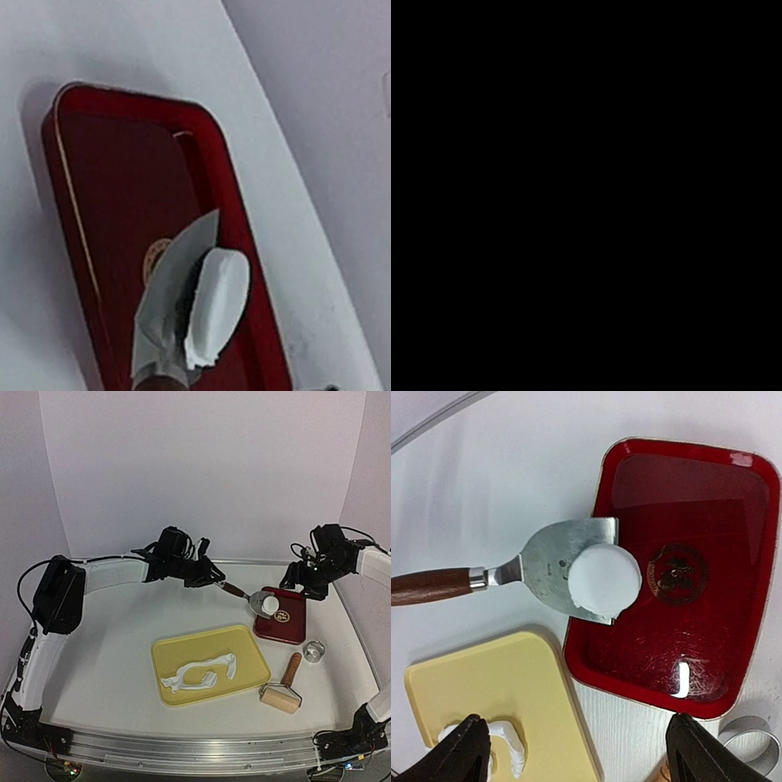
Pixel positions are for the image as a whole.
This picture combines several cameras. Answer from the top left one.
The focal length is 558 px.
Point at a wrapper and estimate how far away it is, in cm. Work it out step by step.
Location: (218, 308)
Opposite edges: (204, 366), (231, 250)
Size in pixels = √((231 − 204)² + (366 − 250)²) = 119 px
True size ≈ 5.5 cm
Depth = focal length × true size / size in pixels = 558 × 5.5 / 119 = 25.8 cm
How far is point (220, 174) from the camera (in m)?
0.41
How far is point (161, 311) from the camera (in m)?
0.22
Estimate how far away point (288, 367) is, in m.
0.41
